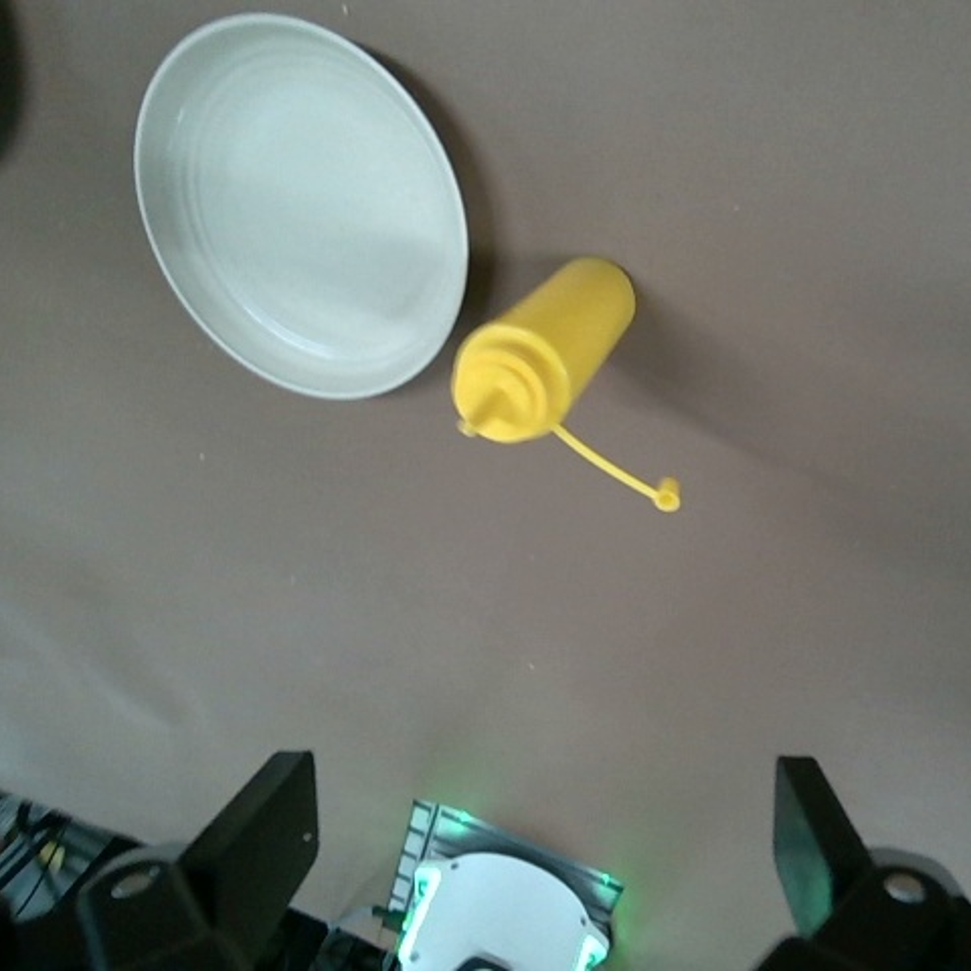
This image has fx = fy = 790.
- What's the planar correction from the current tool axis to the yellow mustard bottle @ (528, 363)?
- To line the gripper up with the yellow mustard bottle @ (528, 363) in its own frame, it should move 1.6 cm to the left and 9.1 cm up.
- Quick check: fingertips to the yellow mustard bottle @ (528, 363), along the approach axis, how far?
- The yellow mustard bottle @ (528, 363) lies ahead of the gripper tips, along the gripper axis, by 14.4 cm.
